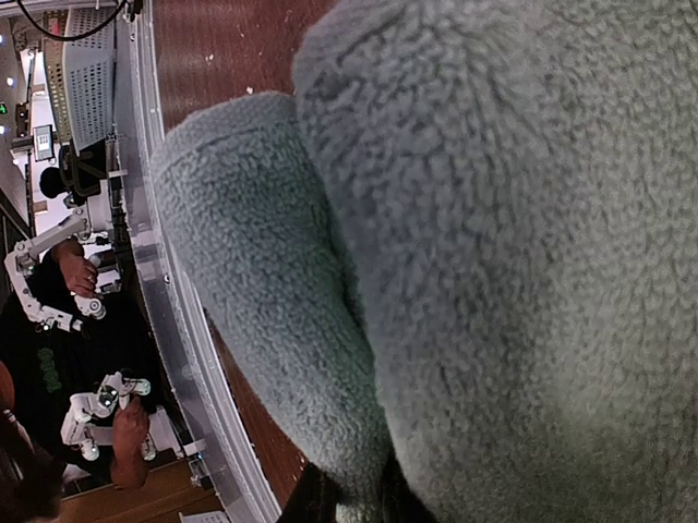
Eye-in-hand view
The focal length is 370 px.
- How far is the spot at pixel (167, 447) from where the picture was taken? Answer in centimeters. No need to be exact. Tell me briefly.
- Around 79 centimetres.
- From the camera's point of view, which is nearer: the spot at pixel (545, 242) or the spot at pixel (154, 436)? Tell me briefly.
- It looks like the spot at pixel (545, 242) is nearer.
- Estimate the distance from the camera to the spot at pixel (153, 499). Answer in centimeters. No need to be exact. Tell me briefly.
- It's roughly 201 centimetres from the lens.
